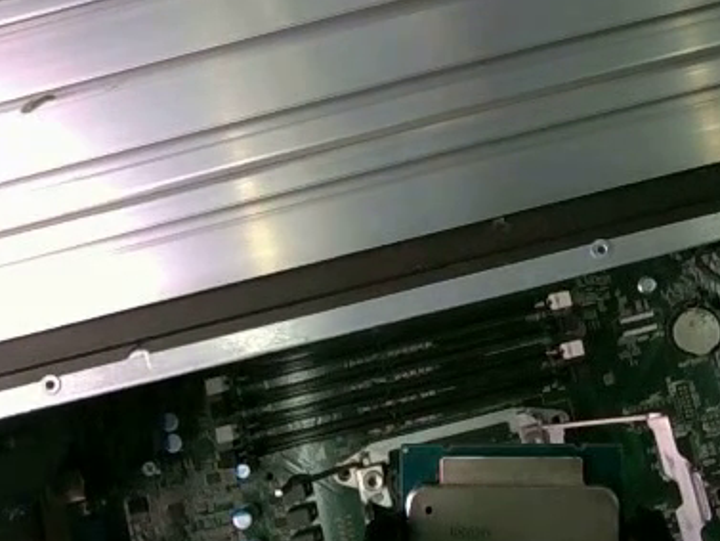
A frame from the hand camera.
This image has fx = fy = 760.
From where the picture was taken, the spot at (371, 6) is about 37.2 centimeters away.
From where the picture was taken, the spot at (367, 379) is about 33.2 centimeters away.
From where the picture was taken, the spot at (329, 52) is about 37.5 centimeters away.
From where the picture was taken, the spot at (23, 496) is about 29.0 centimeters away.
